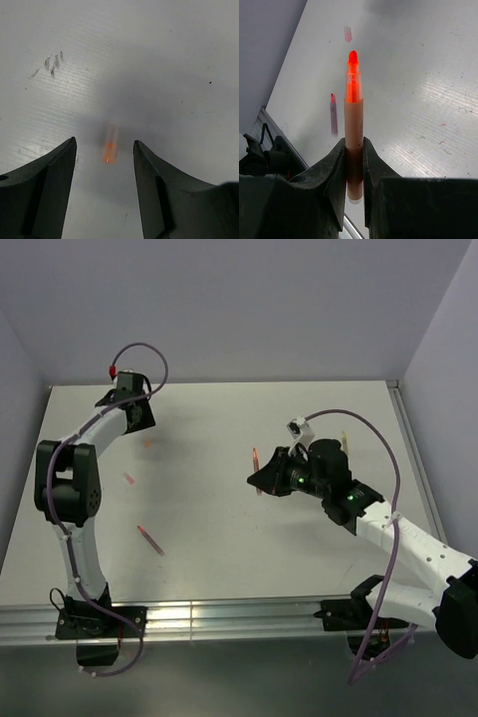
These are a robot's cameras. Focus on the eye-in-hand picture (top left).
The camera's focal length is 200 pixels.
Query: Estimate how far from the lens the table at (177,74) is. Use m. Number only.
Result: 0.203
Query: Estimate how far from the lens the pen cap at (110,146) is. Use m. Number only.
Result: 0.207
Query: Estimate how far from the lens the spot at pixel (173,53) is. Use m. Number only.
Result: 0.199
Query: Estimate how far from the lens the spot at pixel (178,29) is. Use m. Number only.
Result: 0.197
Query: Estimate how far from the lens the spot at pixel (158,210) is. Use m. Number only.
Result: 0.070
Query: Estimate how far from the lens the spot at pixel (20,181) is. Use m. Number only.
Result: 0.068
